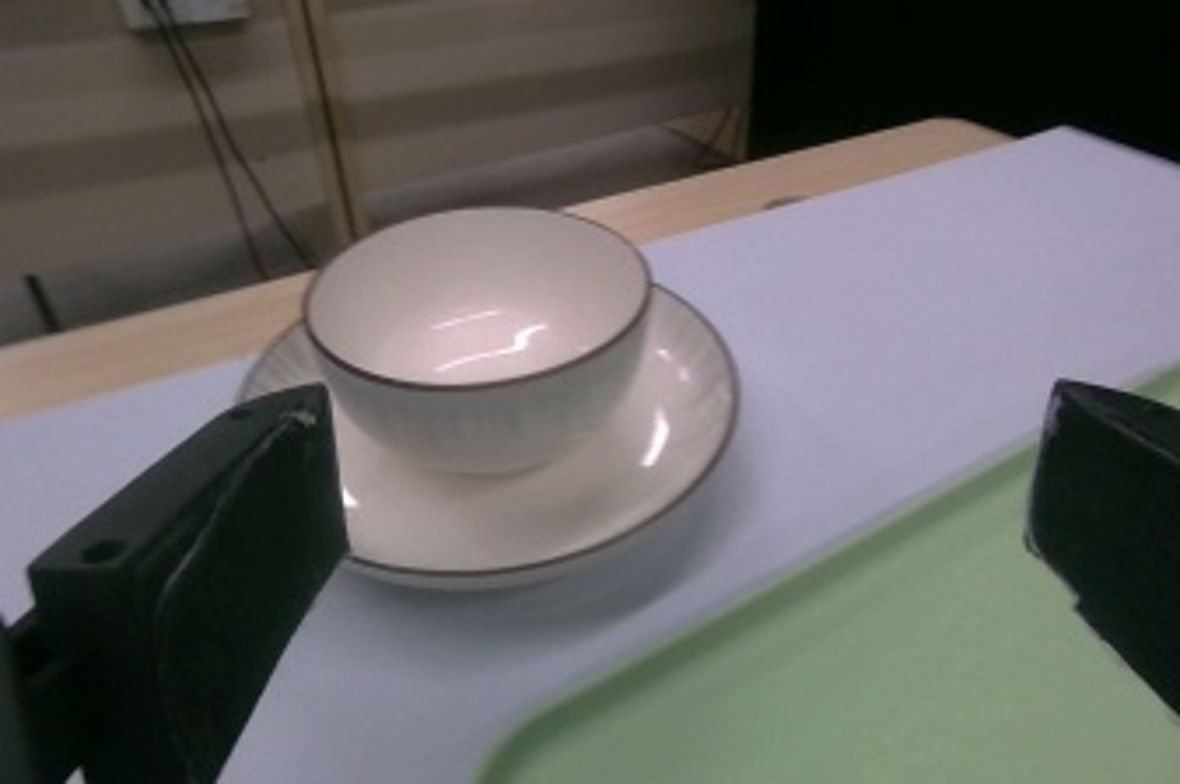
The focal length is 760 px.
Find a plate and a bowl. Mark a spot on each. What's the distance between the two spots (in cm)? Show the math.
Plate: pixel (449, 530), depth ~ 25.5 cm
Bowl: pixel (474, 313), depth ~ 29.4 cm
Offset in the image plane ~ 7.5 cm
Depth offset = 29.4 - 25.5 = 3.9 cm
Straight-line distance = sqrt(offset in the image plane**2 + depth offset**2) = sqrt(7.5**2 + 3.9**2) = 8.5 cm
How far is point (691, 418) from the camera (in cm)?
28.4
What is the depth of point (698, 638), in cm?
21.8
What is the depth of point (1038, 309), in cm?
37.9
